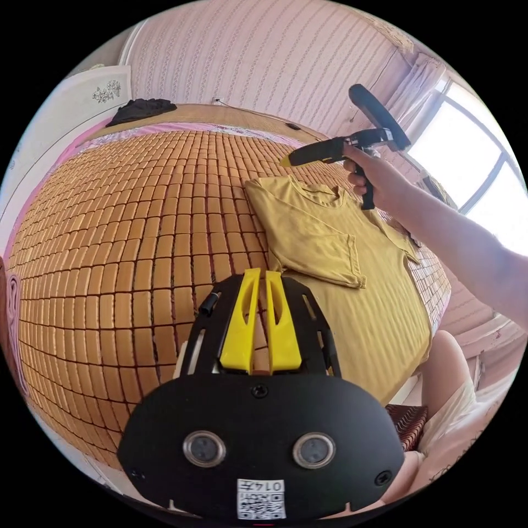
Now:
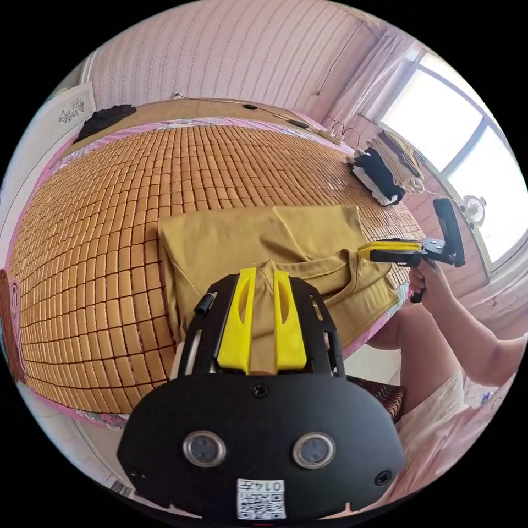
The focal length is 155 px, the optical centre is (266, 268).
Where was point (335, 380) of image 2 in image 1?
on the gripper
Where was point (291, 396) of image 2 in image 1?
on the gripper
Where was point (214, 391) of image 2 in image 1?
on the gripper
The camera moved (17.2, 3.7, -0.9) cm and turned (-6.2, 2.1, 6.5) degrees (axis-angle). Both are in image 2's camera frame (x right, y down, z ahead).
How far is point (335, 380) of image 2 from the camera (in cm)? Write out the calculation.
Same point in image 1: it moves with the camera, so can't triangulate
Depth by eye ≈ 4.8 cm
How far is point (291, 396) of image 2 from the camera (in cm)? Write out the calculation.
Same point in image 1: it moves with the camera, so can't triangulate
Depth by eye ≈ 4.3 cm
